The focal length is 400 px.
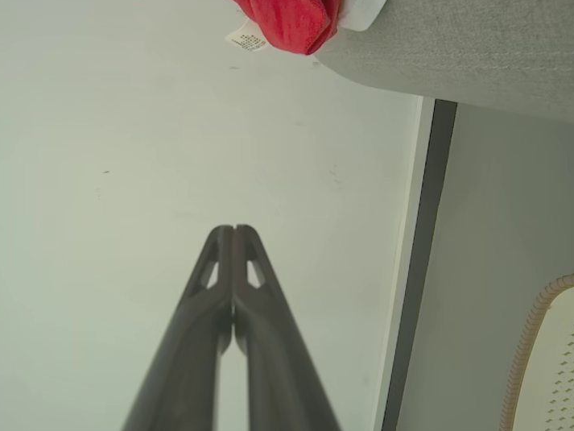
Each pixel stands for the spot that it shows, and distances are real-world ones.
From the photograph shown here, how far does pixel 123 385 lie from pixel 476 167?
0.79 m

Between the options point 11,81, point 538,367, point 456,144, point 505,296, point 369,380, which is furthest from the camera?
point 369,380

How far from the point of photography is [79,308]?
0.69m

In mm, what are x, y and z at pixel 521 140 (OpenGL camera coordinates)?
(331, 106, -586)

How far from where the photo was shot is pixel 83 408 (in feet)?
2.55

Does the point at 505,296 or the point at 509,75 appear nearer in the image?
the point at 509,75

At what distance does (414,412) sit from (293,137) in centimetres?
66.0

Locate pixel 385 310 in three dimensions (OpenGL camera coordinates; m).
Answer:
(0.204, -0.202, -0.842)

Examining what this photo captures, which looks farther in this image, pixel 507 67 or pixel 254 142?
pixel 254 142

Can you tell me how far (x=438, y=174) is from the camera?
0.73m

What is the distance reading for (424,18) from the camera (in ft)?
0.74

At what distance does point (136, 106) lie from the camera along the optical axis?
586 millimetres

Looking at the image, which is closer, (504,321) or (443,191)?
(504,321)

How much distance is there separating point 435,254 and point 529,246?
21.5 centimetres

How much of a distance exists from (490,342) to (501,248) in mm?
160

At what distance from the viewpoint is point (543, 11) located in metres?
0.16

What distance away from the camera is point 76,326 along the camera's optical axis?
2.313ft

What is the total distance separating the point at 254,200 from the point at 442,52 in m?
0.48

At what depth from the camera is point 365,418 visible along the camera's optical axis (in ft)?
3.12

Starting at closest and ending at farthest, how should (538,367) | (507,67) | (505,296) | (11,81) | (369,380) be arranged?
1. (507,67)
2. (538,367)
3. (11,81)
4. (505,296)
5. (369,380)

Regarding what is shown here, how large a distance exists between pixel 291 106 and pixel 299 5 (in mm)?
419

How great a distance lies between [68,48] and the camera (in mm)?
536

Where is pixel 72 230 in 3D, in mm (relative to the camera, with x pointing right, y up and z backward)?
(-370, -25, -636)
